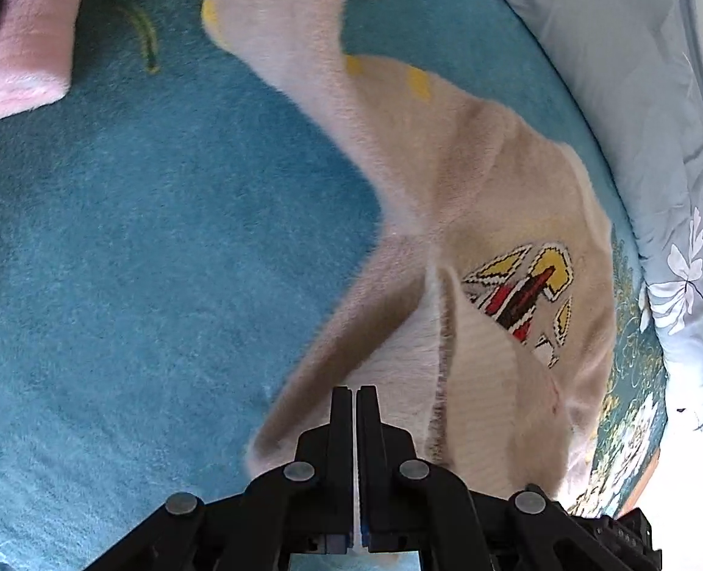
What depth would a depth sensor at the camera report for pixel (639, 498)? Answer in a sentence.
Seen from the camera, pixel (639, 498) lies at a depth of 86.0 cm.
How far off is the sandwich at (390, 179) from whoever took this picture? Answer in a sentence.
No sandwich in view, so I can't say.
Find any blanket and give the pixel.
(118, 248)
